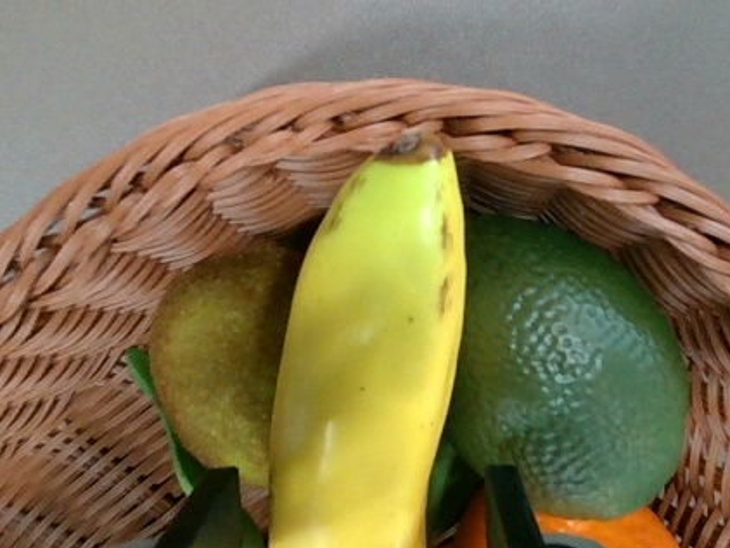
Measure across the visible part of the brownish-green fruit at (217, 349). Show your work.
Real size: about 5.4 cm
Edges: (199, 460), (233, 252)
Size in the image = sqrt((233 - 199)^2 + (460 - 252)^2) = 211 px
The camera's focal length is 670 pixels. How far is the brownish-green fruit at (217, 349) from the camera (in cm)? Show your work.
Distance = focal length * real size / size in the image = 670 * 5.4 / 211 = 17.1 cm
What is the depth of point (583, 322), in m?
0.151
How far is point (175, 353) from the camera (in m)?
0.163
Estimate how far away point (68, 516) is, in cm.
21.4
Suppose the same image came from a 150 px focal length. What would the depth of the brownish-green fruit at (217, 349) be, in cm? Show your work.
Distance = focal length * real size / size in the image = 150 * 5.4 / 211 = 3.8 cm
